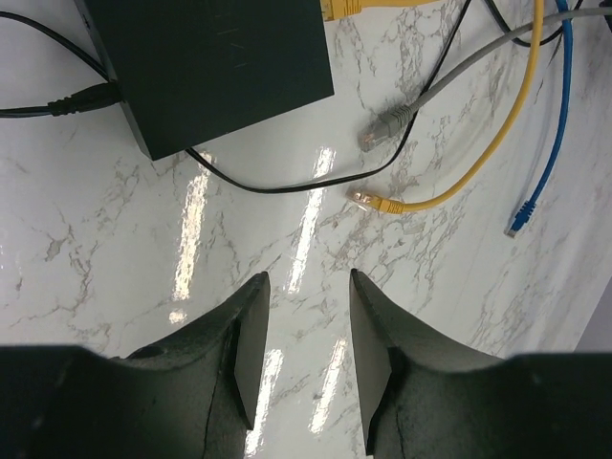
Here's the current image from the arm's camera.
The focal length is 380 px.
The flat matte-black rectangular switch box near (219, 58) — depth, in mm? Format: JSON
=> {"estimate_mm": 160}
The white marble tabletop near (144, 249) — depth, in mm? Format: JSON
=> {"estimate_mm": 199}
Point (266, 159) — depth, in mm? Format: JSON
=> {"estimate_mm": 220}
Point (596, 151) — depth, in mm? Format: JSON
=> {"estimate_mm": 469}
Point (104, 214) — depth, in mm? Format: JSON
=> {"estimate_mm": 182}
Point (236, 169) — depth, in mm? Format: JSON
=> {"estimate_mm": 212}
